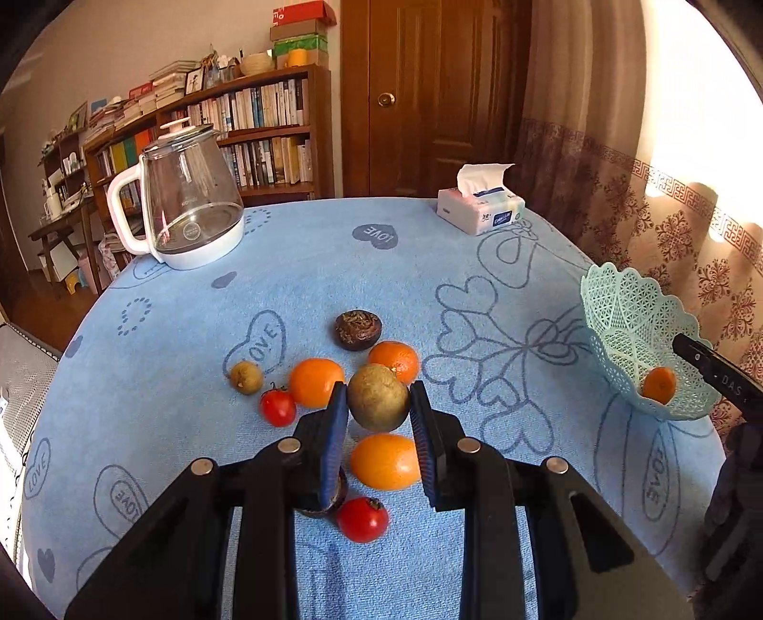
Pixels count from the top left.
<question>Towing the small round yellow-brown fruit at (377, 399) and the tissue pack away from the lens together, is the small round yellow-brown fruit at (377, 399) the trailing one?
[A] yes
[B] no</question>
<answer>[A] yes</answer>
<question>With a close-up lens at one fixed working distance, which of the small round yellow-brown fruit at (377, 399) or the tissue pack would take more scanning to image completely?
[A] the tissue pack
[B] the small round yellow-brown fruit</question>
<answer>[A] the tissue pack</answer>
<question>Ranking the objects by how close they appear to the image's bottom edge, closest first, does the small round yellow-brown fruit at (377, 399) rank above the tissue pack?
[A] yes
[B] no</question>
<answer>[A] yes</answer>
